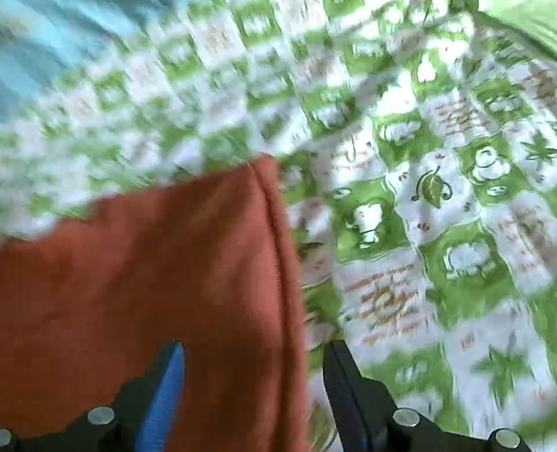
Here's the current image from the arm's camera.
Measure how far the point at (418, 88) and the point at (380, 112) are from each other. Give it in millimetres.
38 millimetres
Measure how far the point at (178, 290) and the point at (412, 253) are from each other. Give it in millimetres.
120 millimetres
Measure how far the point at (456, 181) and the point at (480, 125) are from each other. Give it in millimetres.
50 millimetres
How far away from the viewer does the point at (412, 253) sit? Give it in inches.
6.3 inches
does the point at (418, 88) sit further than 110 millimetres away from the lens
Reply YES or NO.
YES
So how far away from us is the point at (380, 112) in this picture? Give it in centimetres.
21.5 centimetres
